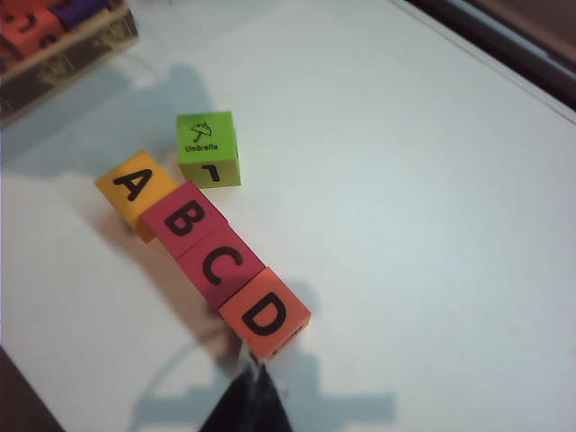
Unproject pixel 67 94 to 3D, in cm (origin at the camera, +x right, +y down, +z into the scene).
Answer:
(-24.3, -13.0, 44.4)

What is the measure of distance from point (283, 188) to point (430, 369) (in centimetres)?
20.8

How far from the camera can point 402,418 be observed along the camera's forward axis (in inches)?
12.91

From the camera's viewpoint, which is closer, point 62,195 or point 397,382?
point 397,382

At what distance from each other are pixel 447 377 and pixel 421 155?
0.704 feet

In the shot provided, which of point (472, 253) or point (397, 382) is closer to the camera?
point (397, 382)

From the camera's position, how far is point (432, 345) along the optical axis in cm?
35.1

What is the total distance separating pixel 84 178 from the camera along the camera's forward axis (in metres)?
0.404

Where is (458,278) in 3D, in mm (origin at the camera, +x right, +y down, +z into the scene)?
(151, 58, 375)

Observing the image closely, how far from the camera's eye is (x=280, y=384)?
33.5cm

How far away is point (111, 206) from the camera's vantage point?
39.3 cm

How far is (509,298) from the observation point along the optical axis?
369 mm

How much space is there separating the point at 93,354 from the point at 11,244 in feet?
0.433

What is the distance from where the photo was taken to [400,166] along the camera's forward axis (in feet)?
1.379

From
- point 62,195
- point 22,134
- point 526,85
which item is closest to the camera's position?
point 62,195

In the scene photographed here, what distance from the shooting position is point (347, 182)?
0.411m

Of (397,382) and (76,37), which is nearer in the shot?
(397,382)

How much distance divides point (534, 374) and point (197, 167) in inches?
13.30

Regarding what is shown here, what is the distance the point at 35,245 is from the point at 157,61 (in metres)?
0.235

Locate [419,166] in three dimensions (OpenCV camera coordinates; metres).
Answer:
(0.130, -0.050, 0.421)

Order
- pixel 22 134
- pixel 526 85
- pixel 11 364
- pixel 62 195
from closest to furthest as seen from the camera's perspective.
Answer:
pixel 11 364 < pixel 62 195 < pixel 22 134 < pixel 526 85

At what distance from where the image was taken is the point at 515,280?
0.376m

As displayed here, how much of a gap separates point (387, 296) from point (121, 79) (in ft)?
1.189
